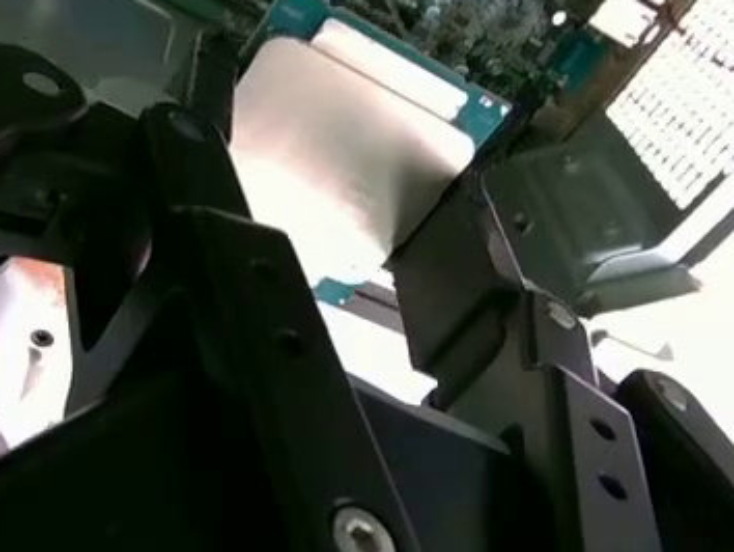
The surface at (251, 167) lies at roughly 14.2 centimeters from the camera.
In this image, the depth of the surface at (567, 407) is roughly 10.0 centimeters.
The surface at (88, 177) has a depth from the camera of 10.1 centimeters.
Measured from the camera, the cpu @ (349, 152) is 14.6 centimeters away.
